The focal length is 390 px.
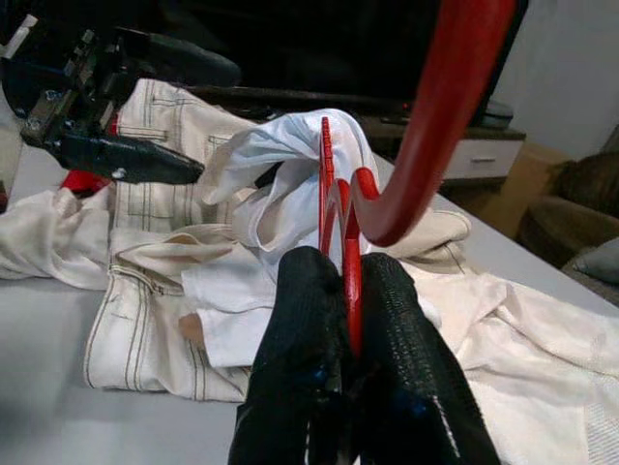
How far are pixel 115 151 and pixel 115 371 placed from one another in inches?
6.27

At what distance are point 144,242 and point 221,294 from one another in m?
0.10

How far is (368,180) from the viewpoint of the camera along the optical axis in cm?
7.5

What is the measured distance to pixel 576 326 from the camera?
0.41 meters

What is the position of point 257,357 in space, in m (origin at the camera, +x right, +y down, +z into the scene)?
(-0.009, 0.022, 0.068)

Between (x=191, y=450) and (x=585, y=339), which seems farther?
(x=585, y=339)

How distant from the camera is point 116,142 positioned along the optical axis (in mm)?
203

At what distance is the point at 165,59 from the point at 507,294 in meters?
0.40

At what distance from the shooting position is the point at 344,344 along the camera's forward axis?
0.216 feet

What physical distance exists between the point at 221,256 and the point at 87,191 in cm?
27.0

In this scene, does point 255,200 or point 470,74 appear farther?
point 255,200

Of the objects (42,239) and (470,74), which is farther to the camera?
(42,239)

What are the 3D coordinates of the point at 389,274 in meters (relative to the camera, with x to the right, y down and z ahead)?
(0.016, 0.008, 0.076)

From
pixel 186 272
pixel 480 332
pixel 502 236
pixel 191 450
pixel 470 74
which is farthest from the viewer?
pixel 502 236

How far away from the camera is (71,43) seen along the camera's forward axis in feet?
0.66

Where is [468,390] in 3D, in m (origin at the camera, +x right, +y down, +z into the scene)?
(0.025, 0.025, 0.062)

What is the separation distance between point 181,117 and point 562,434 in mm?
478

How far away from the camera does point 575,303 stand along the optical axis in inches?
18.80

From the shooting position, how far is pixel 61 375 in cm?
29.9

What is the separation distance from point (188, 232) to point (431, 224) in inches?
11.92

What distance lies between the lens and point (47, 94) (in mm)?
195

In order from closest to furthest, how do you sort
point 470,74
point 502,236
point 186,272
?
point 470,74 → point 186,272 → point 502,236

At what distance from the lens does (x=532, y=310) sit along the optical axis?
417 millimetres
